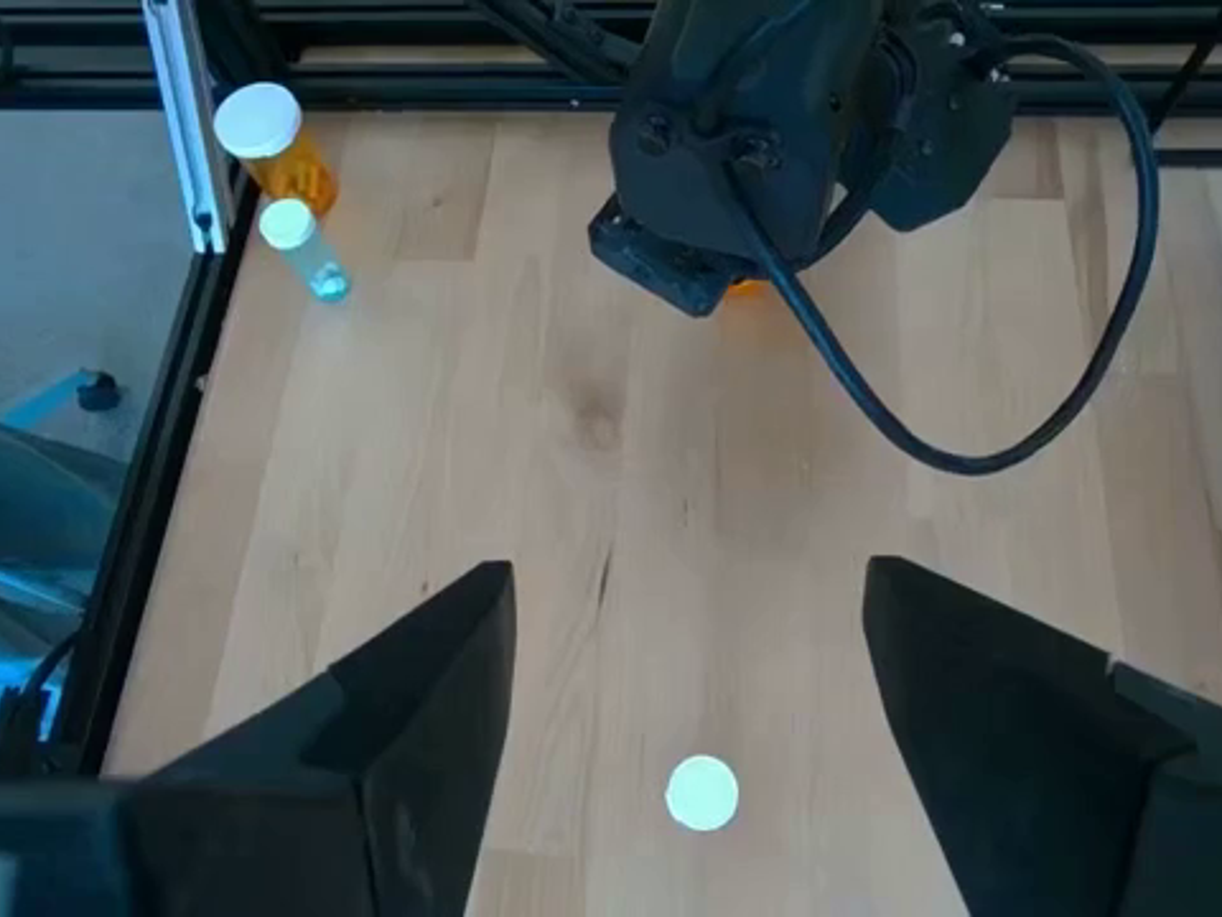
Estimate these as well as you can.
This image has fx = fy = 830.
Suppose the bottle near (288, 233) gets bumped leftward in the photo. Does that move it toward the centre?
No
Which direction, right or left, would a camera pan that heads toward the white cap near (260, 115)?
Left
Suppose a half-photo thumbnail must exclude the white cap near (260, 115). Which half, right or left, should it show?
Right
